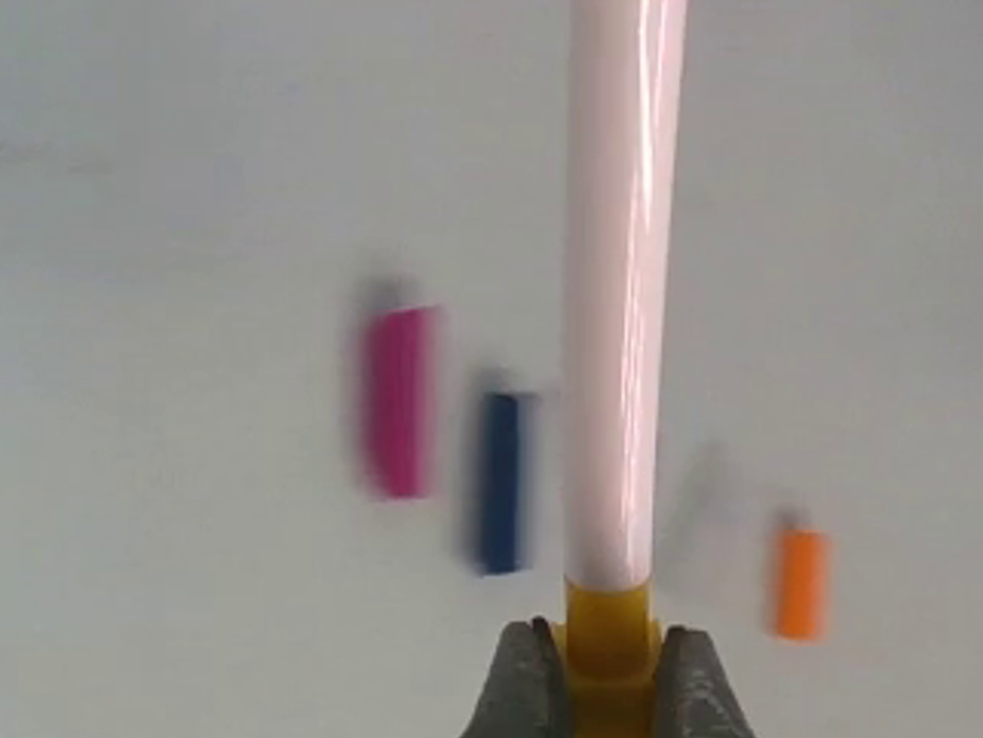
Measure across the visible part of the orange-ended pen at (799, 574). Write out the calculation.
True span ≈ 3.2 cm
Endpoints: (797, 638), (802, 524)
Span in pixels = √((802 - 797)² + (638 - 524)²) = 114 px
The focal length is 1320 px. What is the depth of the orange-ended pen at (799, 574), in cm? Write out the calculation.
Distance from the camera = focal length · true span / span in pixels = 1320 · 3.2 / 114 = 37.1 cm
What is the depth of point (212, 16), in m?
0.264
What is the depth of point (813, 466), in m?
0.382
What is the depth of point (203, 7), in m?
0.262
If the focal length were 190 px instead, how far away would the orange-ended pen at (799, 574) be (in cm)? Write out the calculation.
Distance from the camera = focal length · true span / span in pixels = 190 · 3.2 / 114 = 5.3 cm
